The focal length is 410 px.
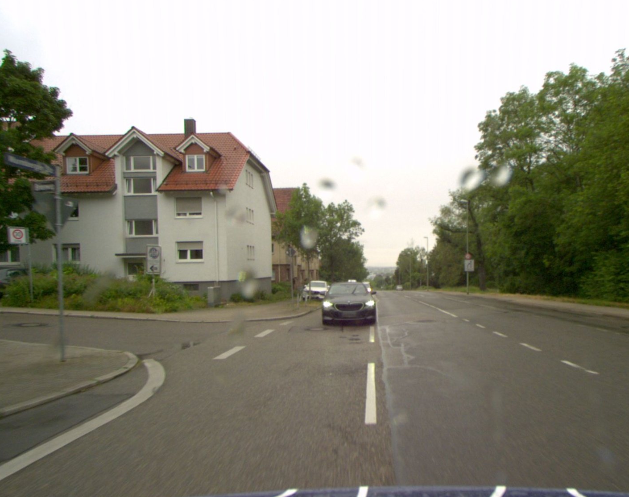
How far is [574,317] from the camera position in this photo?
12.2m

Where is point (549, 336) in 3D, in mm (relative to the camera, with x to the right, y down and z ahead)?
(5427, 2001, 8587)

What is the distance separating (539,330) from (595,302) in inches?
437

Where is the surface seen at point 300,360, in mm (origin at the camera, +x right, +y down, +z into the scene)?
(-239, 2387, 8564)

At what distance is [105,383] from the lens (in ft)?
23.9

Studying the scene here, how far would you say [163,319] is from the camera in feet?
54.2

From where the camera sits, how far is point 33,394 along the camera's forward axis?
21.9ft

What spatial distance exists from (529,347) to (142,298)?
15.5 meters

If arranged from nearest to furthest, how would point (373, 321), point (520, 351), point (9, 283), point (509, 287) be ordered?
1. point (520, 351)
2. point (373, 321)
3. point (9, 283)
4. point (509, 287)

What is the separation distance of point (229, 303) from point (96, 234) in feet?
30.0

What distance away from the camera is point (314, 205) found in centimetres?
2667

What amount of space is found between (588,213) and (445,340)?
56.1 ft

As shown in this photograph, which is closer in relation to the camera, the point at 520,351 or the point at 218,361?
the point at 520,351

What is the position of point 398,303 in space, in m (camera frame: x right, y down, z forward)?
(4.72, 3.02, 21.71)

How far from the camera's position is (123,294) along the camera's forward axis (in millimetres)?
18461

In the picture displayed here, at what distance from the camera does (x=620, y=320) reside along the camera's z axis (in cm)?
1142

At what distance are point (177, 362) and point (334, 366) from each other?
11.8ft

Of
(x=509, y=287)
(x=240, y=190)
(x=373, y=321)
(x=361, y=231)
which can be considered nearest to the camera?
(x=373, y=321)

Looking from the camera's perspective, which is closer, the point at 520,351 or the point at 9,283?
the point at 520,351

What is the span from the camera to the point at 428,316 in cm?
1384

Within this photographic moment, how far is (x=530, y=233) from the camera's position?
3141 cm

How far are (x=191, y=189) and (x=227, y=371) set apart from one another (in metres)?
19.4
